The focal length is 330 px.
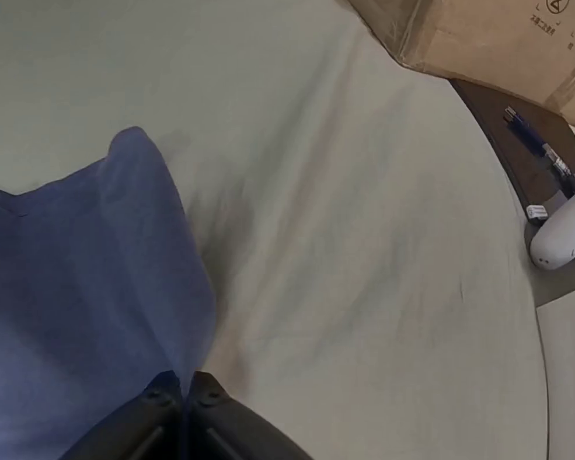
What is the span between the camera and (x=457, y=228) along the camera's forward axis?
8.27 inches

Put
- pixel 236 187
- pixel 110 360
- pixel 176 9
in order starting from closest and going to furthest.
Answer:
pixel 110 360 → pixel 236 187 → pixel 176 9

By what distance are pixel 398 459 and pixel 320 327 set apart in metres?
0.082

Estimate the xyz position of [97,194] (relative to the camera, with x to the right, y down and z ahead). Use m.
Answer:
(-0.097, -0.020, 0.151)

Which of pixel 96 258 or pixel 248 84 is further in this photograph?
pixel 248 84

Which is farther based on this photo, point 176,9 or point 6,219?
point 176,9

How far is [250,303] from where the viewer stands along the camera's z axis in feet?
0.498

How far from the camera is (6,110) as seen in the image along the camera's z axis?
0.167 metres

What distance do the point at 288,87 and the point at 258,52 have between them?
47 mm

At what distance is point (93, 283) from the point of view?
12.9 cm

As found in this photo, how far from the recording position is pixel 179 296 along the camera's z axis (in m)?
0.129

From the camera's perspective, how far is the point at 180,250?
0.459 ft

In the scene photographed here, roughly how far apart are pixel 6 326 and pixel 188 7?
0.999ft

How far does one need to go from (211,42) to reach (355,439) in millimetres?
283

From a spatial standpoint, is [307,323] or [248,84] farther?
[248,84]

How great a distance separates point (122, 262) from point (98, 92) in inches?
5.32

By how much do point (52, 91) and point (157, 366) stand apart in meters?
0.205

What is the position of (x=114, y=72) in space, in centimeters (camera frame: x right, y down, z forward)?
(-11.9, -11.9, 20.2)

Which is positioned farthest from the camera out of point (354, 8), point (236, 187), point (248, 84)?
point (354, 8)

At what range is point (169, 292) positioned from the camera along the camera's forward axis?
12.9 centimetres

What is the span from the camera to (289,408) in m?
0.137

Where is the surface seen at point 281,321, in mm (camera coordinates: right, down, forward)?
(-2, 42, 152)

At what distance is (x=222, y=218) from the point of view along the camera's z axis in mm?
168
